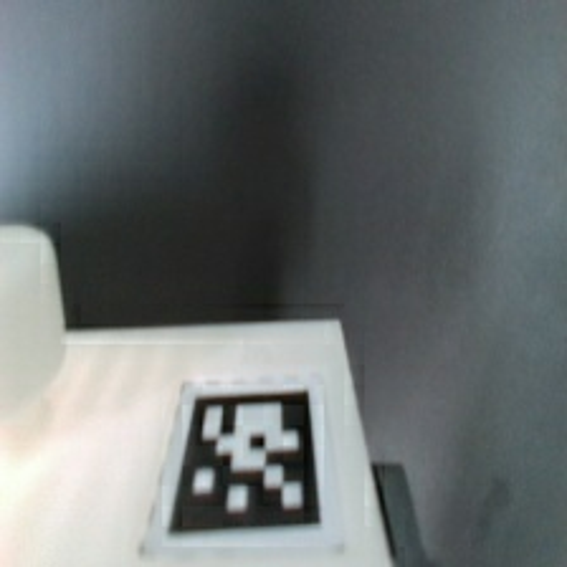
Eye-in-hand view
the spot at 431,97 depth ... 0.096 m
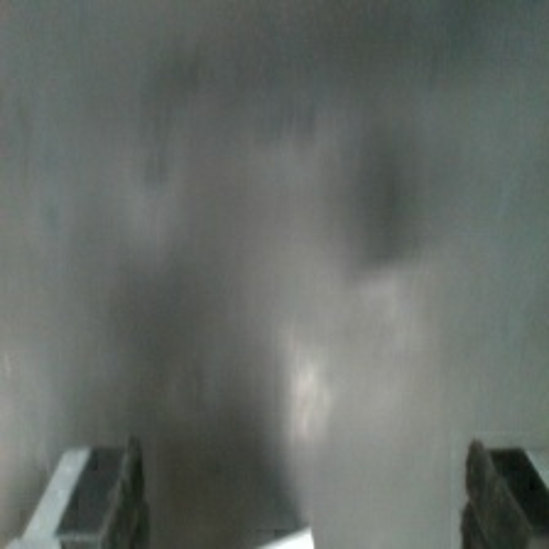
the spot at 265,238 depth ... 0.098 m
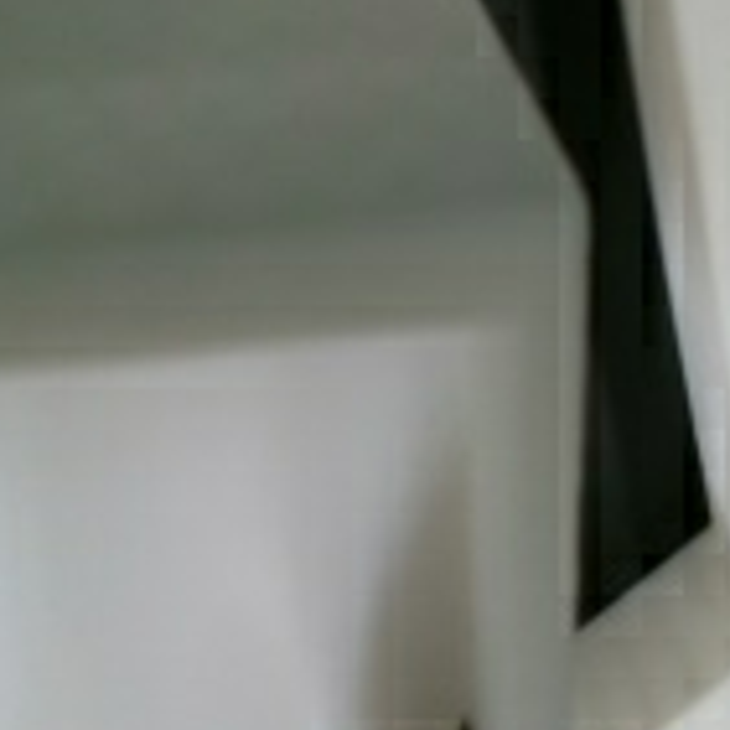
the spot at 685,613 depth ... 0.185 m
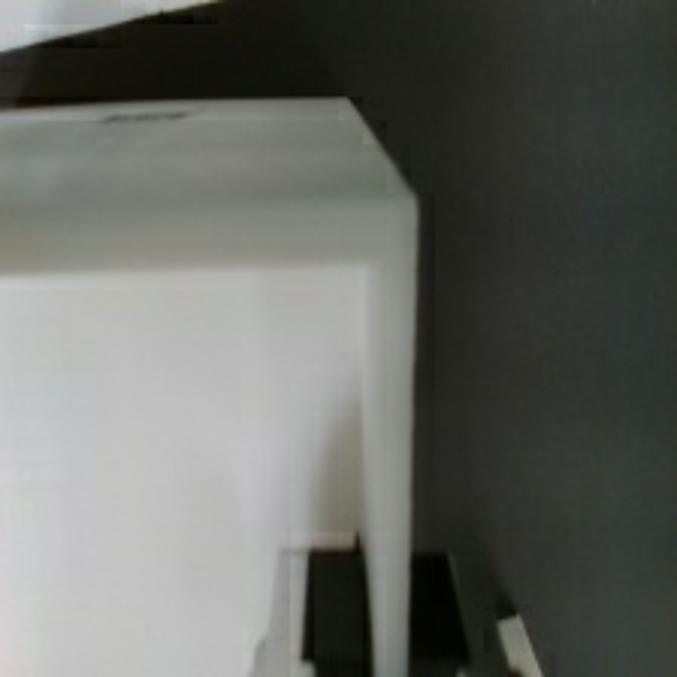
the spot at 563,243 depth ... 0.180 m
